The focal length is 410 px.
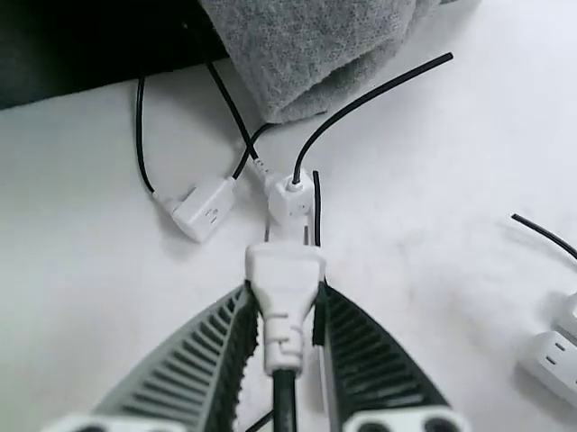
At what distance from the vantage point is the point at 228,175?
0.363 m

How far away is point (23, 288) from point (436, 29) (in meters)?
0.470

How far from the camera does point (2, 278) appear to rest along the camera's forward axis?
0.322m

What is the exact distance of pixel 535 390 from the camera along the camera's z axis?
28.1 centimetres

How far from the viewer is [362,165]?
1.203 feet

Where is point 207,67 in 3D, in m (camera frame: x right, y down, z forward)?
(-0.079, -0.148, 0.401)

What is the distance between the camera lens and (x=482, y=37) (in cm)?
44.0

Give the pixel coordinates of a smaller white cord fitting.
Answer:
(290, 193)

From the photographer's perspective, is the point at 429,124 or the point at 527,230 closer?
the point at 527,230

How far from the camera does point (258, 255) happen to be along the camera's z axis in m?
0.128

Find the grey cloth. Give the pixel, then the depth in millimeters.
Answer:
[315,46], 286 millimeters

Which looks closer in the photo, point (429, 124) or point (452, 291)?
point (452, 291)

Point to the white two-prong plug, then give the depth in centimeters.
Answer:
(286, 271), 12.4 centimeters

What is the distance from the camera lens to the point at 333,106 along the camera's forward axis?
0.396m

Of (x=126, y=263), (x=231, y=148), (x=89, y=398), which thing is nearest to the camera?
(x=89, y=398)

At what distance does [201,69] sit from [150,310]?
254 mm

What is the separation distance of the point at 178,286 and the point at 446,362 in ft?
0.674

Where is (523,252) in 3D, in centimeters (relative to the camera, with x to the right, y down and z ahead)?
(18.8, 2.8, 32.7)

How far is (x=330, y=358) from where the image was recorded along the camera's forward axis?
0.317 feet

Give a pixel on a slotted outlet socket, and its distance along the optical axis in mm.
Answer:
[206,207], 314 mm

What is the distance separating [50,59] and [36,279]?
20.2 cm
